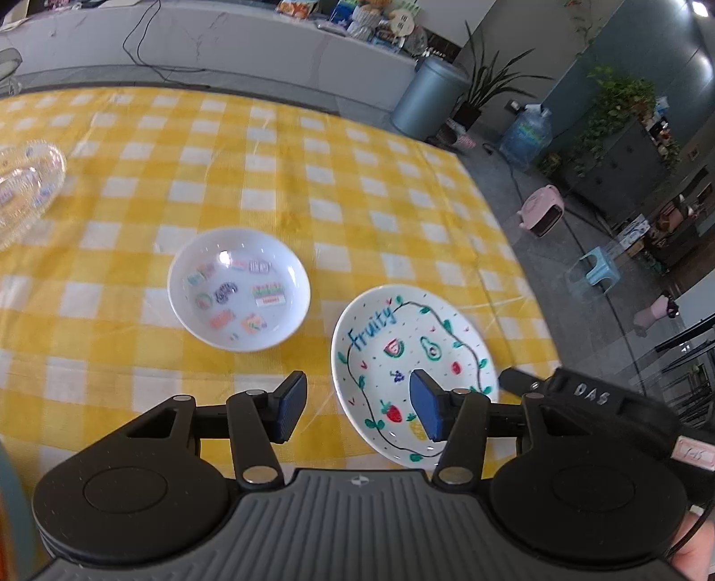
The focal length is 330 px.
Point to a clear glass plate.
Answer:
(23, 192)

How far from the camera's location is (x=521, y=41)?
129.4 centimetres

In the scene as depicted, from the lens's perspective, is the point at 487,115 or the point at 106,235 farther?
the point at 487,115

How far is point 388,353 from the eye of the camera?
0.754 ft

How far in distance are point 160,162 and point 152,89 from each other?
0.166 m

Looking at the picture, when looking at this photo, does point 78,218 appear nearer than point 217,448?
No

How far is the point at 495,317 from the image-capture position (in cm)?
31.2

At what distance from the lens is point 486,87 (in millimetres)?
1408

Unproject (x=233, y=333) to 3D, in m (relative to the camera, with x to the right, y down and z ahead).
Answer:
(-0.076, 0.021, 0.193)

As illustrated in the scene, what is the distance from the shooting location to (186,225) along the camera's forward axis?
22.1 centimetres

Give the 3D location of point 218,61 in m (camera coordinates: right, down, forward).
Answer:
(-0.593, -1.013, 1.054)

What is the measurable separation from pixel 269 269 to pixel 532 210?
1452 millimetres

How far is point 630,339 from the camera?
56.15 inches

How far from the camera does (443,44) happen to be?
133.0 centimetres

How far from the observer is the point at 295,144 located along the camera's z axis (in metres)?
0.330

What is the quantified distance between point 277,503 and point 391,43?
5.621 ft

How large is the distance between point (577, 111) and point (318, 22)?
1.814 metres

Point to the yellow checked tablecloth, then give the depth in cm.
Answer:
(313, 157), 32.8 cm

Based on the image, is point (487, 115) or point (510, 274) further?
point (487, 115)
